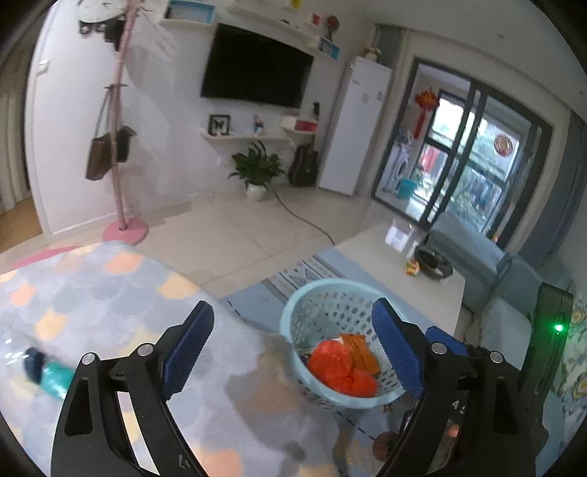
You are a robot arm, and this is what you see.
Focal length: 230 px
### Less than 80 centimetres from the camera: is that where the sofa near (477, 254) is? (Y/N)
N

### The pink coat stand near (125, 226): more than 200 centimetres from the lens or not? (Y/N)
N

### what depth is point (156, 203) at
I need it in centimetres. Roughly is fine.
155 centimetres or so.

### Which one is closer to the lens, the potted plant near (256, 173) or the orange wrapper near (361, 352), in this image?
The orange wrapper is the nearer one.

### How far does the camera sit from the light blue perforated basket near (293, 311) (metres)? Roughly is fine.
0.36 metres or so.

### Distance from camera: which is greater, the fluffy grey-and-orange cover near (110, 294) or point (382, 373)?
Point (382, 373) is farther.

